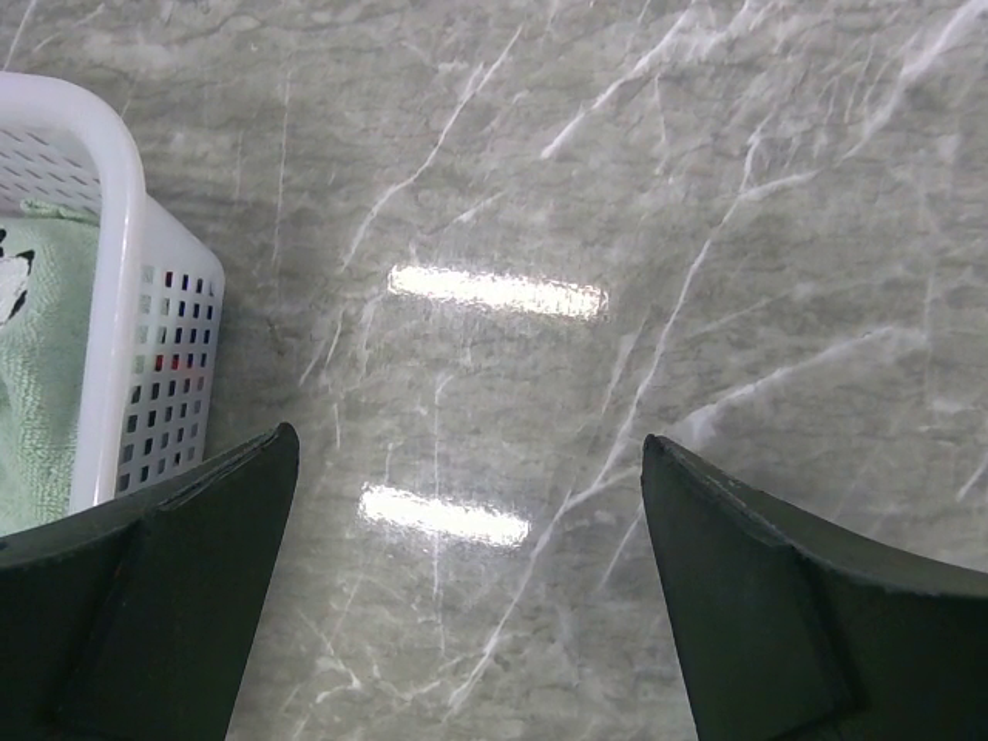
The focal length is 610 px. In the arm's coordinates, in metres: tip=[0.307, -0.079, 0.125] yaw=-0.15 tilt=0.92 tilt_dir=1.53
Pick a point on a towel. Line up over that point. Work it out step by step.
Towel: at (47, 243)
Where the gripper would land: (518, 424)
Error right in the image ≈ -0.174 m
Error up in the image ≈ 0.070 m
Image right, in the arm's axes = (cos(yaw), sin(yaw)) = (cos(-0.15), sin(-0.15)) = (0.989, -0.149)
Image up, in the arm's axes = (-sin(yaw), cos(yaw)) = (0.149, 0.989)
Move = error right · image right + error up · image up = -0.174 · (0.989, -0.149) + 0.070 · (0.149, 0.989) = (-0.162, 0.095) m
Target = tip + move = (0.307, -0.079) + (-0.162, 0.095) = (0.145, 0.016) m
Distance to move = √((-0.162)² + 0.095²) = 0.188 m
Lined up already (within 0.02 m)? 0.188 ≥ 0.02, so no
